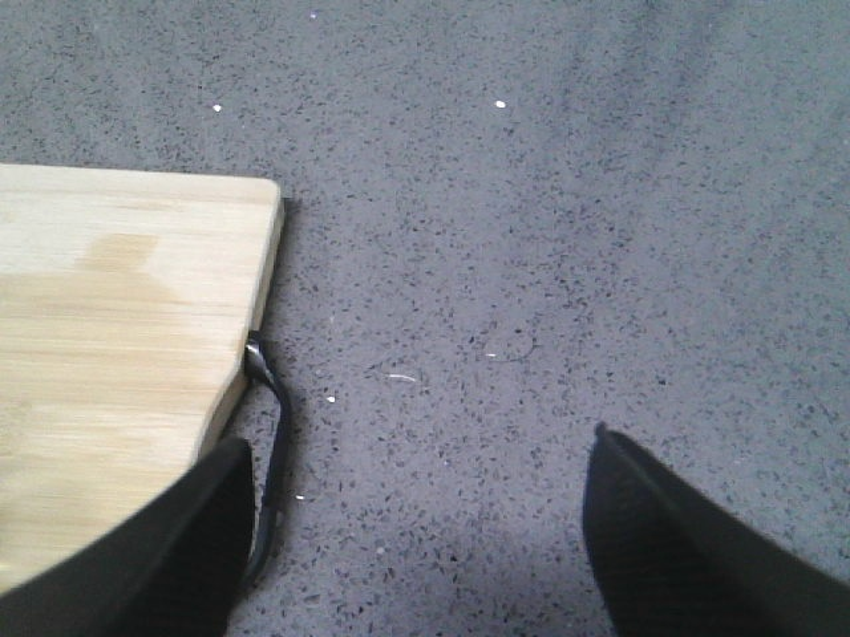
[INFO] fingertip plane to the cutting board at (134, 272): 151 mm
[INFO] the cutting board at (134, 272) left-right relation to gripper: left
